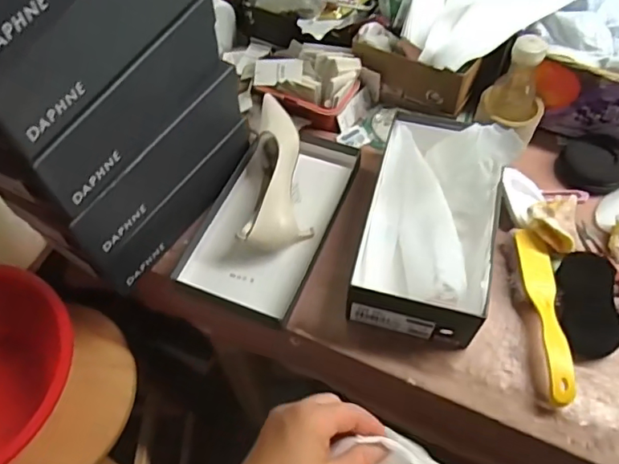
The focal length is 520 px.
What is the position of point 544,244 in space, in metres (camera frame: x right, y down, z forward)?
(0.306, 0.016, 0.699)

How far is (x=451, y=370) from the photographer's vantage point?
0.641 meters

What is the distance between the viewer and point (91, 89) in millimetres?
500

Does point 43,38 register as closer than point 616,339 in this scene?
Yes

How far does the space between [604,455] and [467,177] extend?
352mm

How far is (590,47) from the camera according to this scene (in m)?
0.746

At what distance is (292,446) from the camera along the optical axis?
0.328 m

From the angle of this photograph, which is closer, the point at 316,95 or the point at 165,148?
the point at 165,148

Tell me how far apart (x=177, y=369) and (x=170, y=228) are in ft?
1.788

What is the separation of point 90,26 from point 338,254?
418 mm

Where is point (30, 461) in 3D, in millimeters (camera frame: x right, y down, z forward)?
(-348, 287, 636)

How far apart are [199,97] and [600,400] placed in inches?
23.69

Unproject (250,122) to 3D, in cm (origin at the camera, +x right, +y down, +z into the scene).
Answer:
(-9.6, -17.9, 84.9)

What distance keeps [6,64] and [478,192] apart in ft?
1.799

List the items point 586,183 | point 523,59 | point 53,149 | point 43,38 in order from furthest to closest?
point 586,183 → point 523,59 → point 53,149 → point 43,38

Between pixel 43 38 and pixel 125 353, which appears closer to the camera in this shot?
pixel 43 38

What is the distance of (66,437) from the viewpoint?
666mm

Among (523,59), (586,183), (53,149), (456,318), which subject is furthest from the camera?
(586,183)

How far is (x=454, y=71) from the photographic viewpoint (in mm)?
743

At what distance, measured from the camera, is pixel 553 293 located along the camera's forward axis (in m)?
0.656

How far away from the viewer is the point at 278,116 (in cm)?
76.5

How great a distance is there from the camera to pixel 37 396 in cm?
62.8

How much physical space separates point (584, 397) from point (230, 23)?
0.757m
